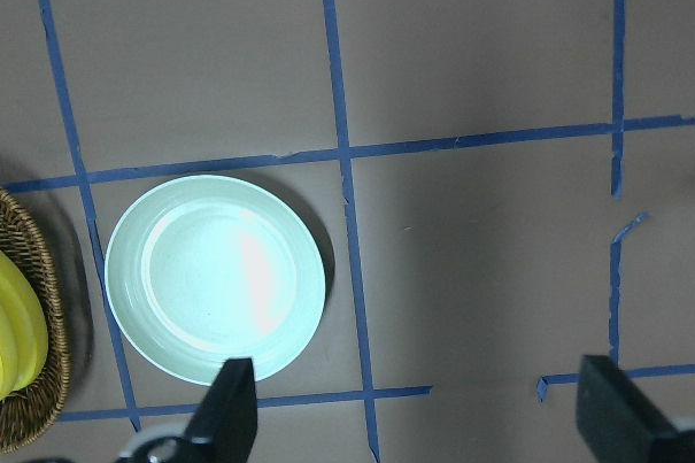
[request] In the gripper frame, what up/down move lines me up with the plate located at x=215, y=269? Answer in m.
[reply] 0.056m down
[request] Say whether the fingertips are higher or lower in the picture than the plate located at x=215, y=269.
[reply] lower
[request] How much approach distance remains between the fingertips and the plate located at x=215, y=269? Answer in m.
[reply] 0.328m
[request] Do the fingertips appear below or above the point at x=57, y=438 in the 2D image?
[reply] above
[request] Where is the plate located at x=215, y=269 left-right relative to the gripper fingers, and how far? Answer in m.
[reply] 0.167m left
